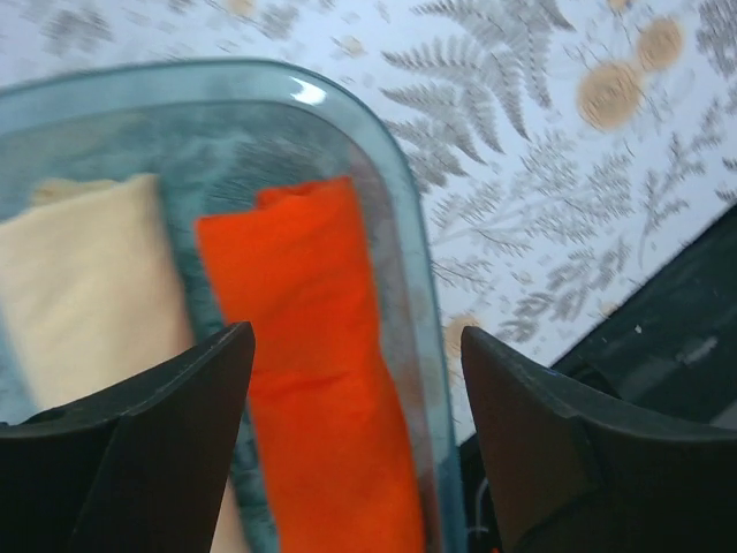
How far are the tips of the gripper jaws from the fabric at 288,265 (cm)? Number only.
8.6

